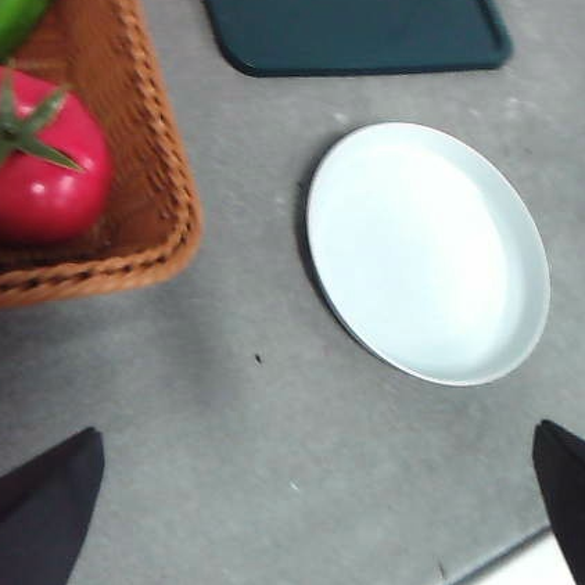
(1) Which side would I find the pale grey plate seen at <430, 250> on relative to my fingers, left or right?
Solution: Right
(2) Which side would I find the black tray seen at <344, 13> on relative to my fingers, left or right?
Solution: Right
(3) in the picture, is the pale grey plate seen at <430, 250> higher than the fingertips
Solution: Yes
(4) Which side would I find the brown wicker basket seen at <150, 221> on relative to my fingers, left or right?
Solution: Left
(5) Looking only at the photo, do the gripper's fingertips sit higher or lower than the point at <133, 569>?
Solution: Higher
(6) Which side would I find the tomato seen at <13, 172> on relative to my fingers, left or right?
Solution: Left
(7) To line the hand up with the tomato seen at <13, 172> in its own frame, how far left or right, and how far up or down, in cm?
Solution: 13.0cm left, then 2.5cm up
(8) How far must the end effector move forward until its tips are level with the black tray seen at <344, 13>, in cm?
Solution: 42.0cm
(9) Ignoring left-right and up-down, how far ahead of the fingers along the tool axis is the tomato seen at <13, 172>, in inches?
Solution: 6.3in
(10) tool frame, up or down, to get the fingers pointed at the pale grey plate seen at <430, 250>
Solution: Down
